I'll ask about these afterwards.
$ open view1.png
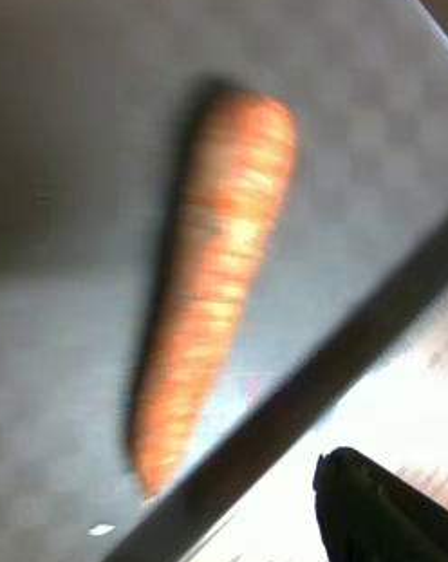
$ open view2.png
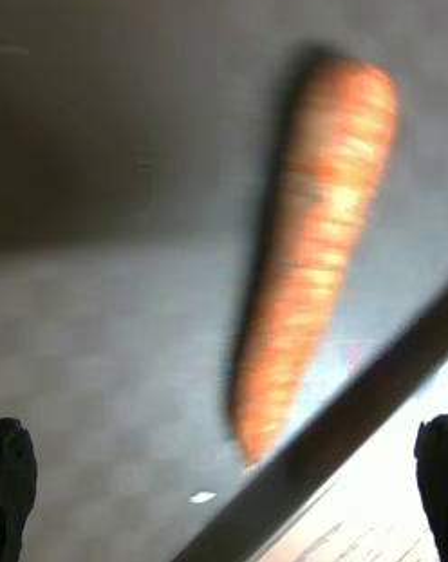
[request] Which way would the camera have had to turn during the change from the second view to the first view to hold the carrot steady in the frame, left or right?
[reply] Left.
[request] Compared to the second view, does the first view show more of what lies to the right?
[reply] Yes.
